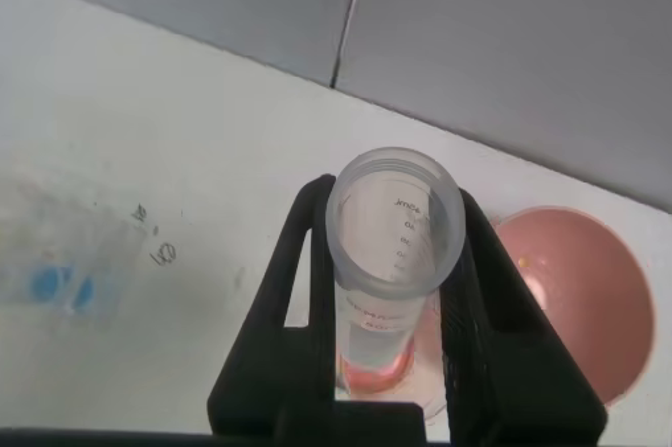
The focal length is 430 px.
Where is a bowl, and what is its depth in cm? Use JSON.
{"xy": [572, 257], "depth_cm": 36.1}
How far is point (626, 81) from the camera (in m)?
0.284
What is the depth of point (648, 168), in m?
0.374
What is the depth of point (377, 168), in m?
0.102
